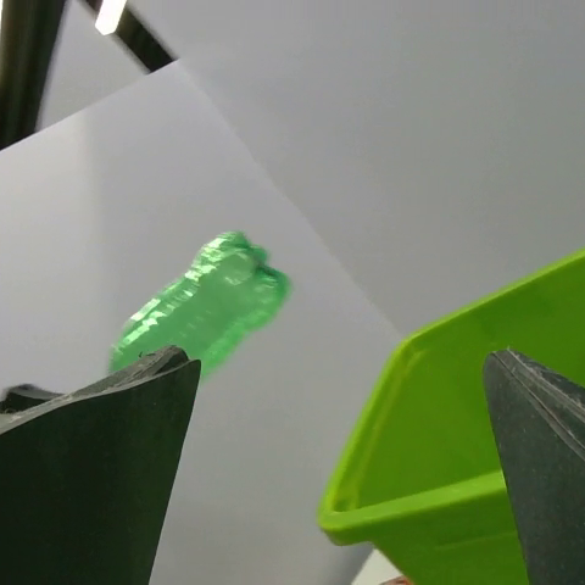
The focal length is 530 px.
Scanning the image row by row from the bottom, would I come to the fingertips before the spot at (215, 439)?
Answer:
No.
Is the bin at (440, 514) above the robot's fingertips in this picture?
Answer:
No.
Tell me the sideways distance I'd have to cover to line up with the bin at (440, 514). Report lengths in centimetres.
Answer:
Right by 6.5 centimetres.
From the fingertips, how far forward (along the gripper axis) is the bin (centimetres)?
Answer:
Approximately 3.0 centimetres.
